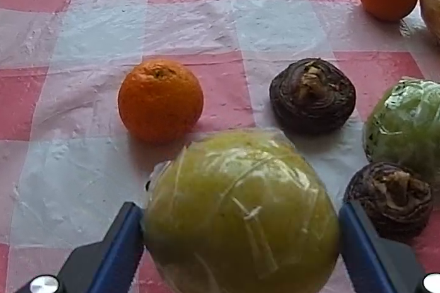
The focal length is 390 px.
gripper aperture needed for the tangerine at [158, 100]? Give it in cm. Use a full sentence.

Edge to edge, the tangerine at [158, 100] spans 3.9 centimeters.

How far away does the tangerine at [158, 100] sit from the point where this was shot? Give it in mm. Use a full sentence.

Measured from the camera, the tangerine at [158, 100] is 163 millimeters away.

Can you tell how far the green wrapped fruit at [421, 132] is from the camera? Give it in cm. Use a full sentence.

Measured from the camera, the green wrapped fruit at [421, 132] is 16.2 centimeters away.

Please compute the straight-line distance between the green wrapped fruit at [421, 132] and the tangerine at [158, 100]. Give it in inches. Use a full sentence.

The estimated distance from the tangerine at [158, 100] to the green wrapped fruit at [421, 132] is 4.6 inches.

